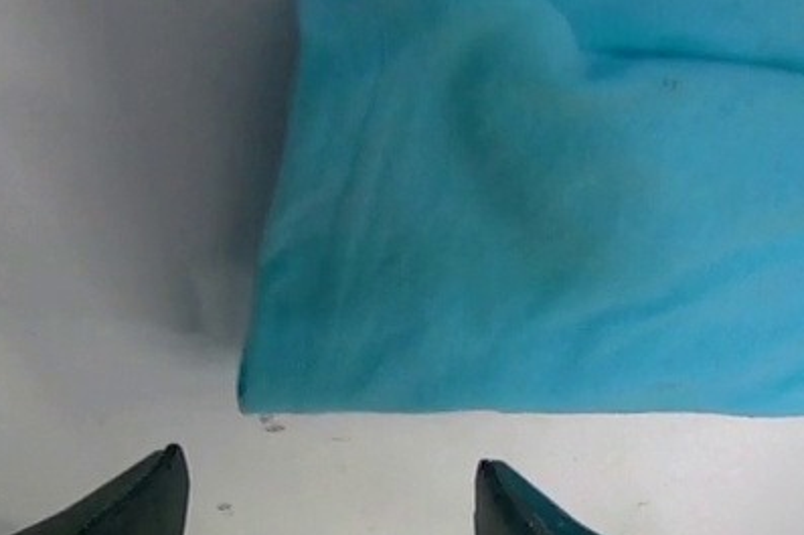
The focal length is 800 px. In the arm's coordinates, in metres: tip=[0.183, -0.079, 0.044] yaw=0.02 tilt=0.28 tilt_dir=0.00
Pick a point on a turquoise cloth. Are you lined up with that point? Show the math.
Turquoise cloth: at (651, 148)
Spot straight below the gripper: (294, 348)
Gap right in the picture ≈ 0.074 m
Gap up in the picture ≈ 0.036 m
Picture right, in the arm's axes = (cos(yaw), sin(yaw)) = (cos(0.02), sin(0.02)) = (1.000, 0.020)
Picture up, in the arm's axes = (-sin(yaw), cos(yaw)) = (-0.020, 1.000)
Move = gap right × picture right + gap up × picture up = 0.074 × (1.000, 0.020) + 0.036 × (-0.020, 1.000) = (0.073, 0.037) m
Target = tip + move = (0.183, -0.079) + (0.073, 0.037) = (0.256, -0.042) m
Length of the move = √(0.073² + 0.037²) = 0.082 m
Lined up (within 0.02 m)? 0.082 ≥ 0.02, so no
